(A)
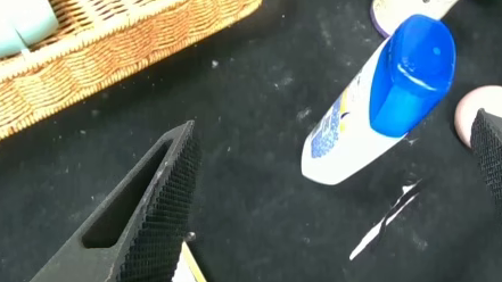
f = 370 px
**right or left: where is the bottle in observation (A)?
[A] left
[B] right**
B

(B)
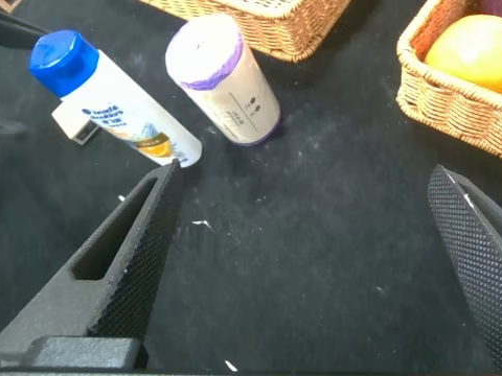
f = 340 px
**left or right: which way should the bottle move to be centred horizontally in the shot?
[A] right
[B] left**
A

